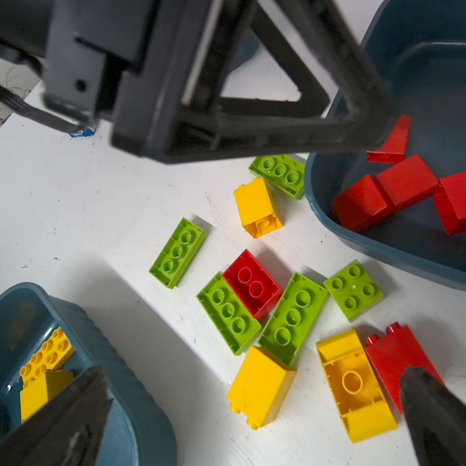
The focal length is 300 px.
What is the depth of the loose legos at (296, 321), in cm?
23.4
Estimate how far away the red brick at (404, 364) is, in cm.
18.7
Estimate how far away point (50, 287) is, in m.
0.378
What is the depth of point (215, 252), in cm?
31.0
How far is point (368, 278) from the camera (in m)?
0.229
